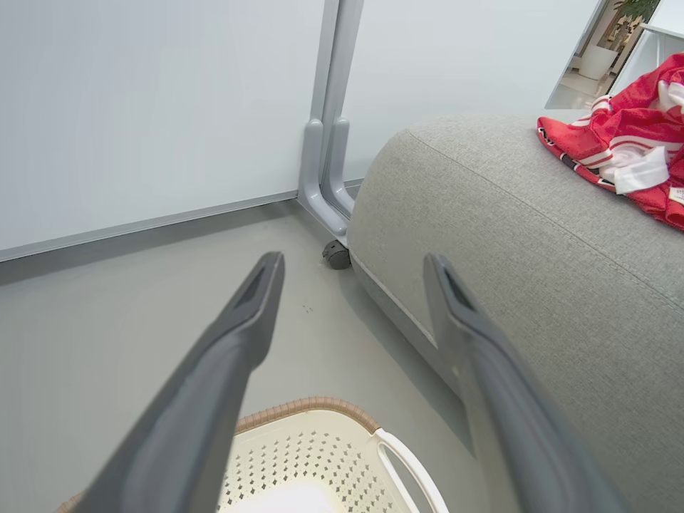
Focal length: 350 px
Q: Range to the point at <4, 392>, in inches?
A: 16.5
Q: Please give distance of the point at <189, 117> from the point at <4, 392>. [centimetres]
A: 44.1
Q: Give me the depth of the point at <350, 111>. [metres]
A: 0.716
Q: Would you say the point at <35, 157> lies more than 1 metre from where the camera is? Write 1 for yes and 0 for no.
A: 0
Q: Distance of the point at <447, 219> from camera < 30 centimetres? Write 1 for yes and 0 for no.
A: 0
